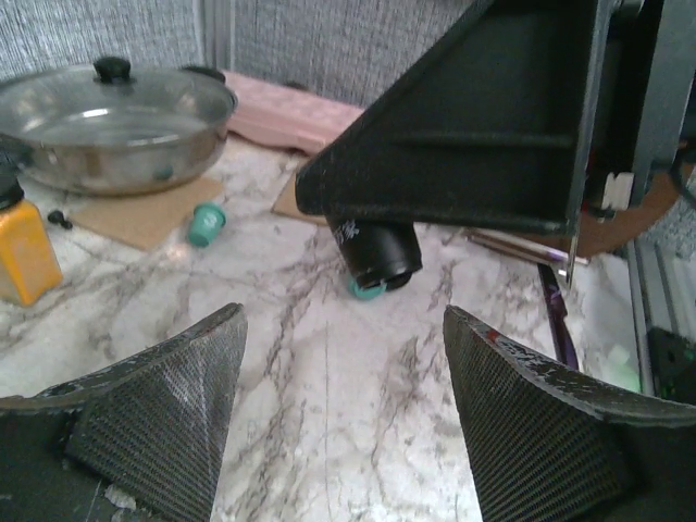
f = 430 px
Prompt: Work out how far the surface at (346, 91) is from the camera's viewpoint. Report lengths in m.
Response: ~0.720 m

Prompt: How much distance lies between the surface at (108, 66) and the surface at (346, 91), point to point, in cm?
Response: ~37.2 cm

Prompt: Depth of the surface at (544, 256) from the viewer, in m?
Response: ~0.516 m

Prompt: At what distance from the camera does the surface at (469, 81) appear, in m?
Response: ~0.117 m

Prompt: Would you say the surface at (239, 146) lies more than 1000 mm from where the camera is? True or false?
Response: false

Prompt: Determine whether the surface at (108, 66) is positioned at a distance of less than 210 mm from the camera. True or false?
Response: false

